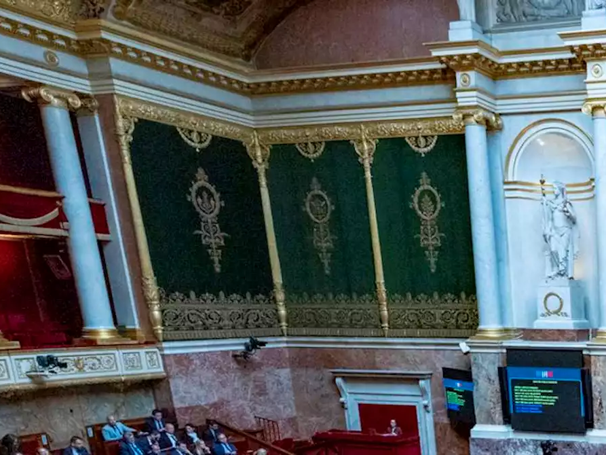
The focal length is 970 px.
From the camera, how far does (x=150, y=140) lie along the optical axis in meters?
15.2

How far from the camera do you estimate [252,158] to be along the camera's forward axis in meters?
17.6

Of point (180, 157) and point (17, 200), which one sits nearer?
point (17, 200)

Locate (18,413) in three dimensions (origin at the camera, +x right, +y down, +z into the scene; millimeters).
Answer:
(-3627, 2377, 12420)

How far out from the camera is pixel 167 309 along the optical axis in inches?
592

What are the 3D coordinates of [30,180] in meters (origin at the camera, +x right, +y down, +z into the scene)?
(-3.98, -0.68, 14.23)

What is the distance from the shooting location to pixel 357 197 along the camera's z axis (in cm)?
1732

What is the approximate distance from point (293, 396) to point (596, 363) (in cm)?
544

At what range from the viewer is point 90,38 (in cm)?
1411

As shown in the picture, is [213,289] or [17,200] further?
[213,289]

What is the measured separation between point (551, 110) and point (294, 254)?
519 centimetres

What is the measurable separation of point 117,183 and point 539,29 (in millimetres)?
7316

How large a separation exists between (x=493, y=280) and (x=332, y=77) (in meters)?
4.42

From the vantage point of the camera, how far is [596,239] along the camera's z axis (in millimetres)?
16003

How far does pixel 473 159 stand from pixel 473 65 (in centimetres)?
156

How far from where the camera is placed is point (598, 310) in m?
16.0

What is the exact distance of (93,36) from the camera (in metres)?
14.1

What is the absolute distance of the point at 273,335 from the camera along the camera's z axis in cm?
1753

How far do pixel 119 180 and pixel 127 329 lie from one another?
2.26m

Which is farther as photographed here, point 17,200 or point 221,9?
point 221,9

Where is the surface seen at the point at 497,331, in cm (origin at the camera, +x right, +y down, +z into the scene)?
(324, 174, 1622)
